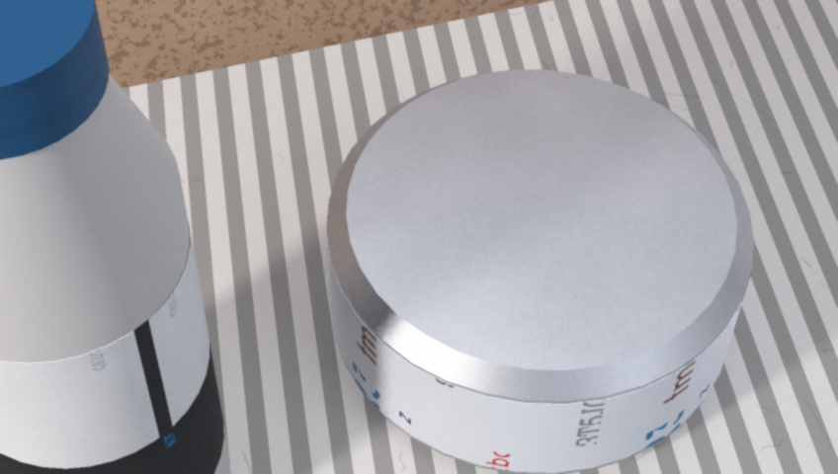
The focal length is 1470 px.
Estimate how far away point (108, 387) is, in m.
0.23
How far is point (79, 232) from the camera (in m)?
0.21
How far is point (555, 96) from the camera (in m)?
0.31
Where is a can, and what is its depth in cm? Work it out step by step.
Location: (536, 270)
Edges: (328, 271), (751, 271)
Size in pixels = 751 - 328 = 423 px
Real size ≈ 8.2 cm
Distance from the camera = focal length · real size / size in pixels = 1470 · 8.2 / 423 = 28.5 cm
